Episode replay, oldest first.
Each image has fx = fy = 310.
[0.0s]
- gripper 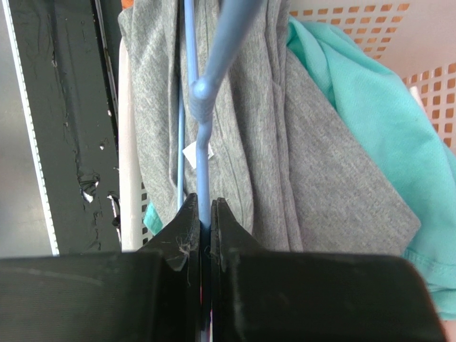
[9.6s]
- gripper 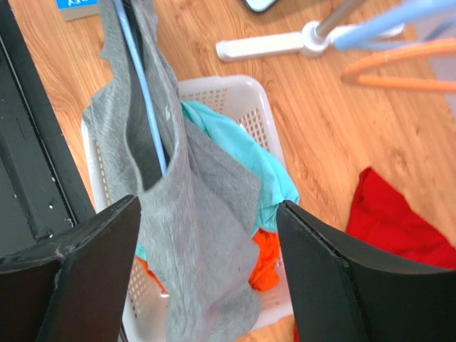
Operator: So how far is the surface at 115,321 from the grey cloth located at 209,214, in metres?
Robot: I'd say 0.268 m.
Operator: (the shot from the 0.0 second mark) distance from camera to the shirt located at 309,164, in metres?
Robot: The depth is 0.210 m.
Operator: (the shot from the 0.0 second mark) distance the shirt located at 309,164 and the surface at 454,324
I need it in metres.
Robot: roughly 0.148 m
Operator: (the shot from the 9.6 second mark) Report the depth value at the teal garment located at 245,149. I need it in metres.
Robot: About 0.440 m from the camera.
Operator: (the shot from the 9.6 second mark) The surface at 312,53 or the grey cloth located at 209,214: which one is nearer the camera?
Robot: Closer: the grey cloth located at 209,214
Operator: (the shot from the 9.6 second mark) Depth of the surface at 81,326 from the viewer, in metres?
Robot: 0.080 m or so.
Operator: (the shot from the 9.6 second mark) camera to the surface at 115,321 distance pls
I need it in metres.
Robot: 0.108 m from the camera.
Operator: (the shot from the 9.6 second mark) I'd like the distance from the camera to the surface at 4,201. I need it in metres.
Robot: Somewhere near 0.458 m.
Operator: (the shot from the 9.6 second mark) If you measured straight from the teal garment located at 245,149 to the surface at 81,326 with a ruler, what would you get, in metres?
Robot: Estimated: 0.373 m.
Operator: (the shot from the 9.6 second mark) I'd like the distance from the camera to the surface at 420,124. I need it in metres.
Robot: Depth: 0.624 m.
